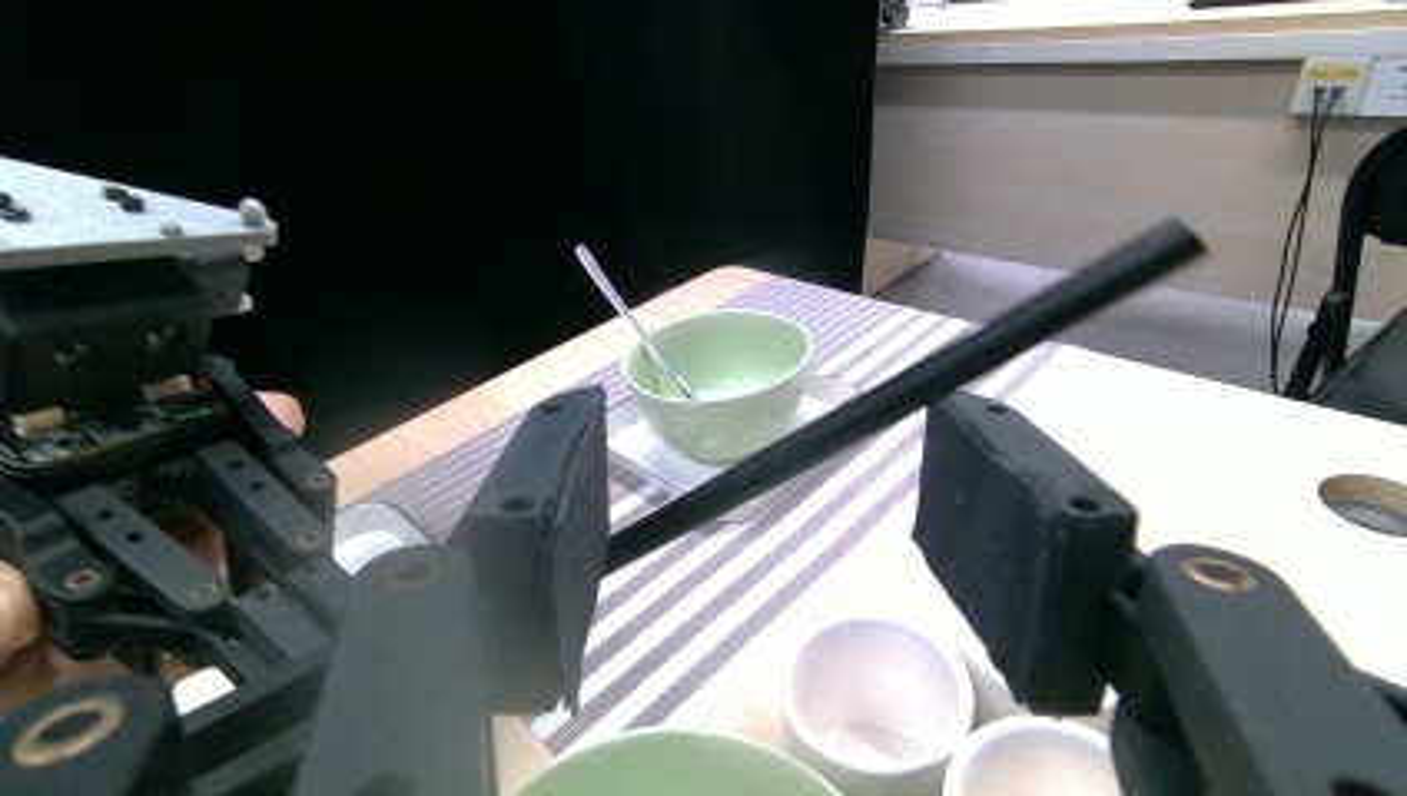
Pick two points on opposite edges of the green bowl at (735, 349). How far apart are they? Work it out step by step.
True size ≈ 11.7 cm
Edge pixels: (649, 419), (809, 339)
Size in pixels = √((809 − 649)² + (419 − 339)²) = 179 px
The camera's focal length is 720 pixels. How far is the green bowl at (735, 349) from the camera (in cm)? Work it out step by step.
Depth = focal length × true size ÷ size in pixels = 720 × 11.7 ÷ 179 = 47.1 cm
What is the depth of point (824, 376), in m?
0.513
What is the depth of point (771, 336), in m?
0.494
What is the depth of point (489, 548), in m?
0.071
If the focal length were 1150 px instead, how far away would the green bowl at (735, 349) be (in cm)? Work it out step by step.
Depth = focal length × true size ÷ size in pixels = 1150 × 11.7 ÷ 179 = 75.2 cm
